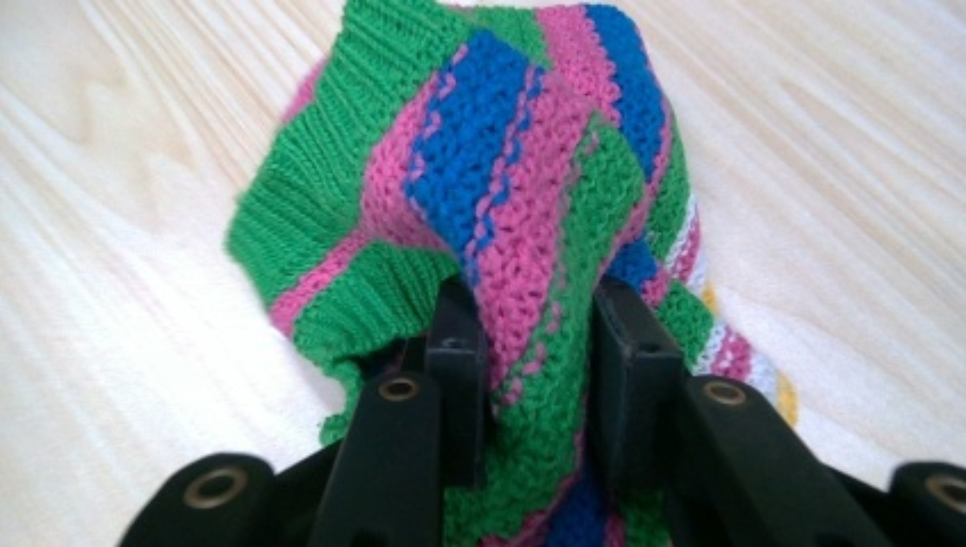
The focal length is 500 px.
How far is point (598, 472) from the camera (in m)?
0.087
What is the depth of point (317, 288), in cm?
11.9
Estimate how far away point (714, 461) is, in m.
0.058
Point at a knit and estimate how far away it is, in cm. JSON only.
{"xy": [477, 153], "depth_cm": 8.1}
